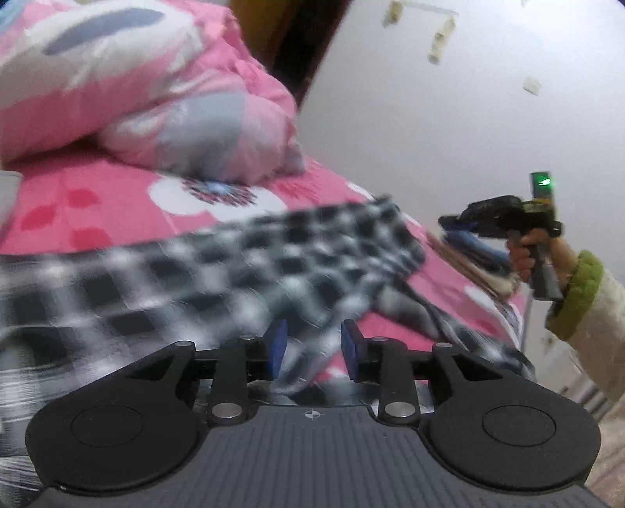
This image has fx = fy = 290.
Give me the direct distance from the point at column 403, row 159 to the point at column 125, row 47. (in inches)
Around 60 in.
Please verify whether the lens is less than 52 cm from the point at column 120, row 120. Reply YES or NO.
YES
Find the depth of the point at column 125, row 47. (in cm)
Roughly 26 cm from the viewpoint.
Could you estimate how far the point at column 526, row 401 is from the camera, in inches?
About 2 in.
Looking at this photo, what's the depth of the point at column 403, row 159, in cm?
Maybe 156 cm.
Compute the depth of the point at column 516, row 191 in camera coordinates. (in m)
Estimated at 1.22 m.
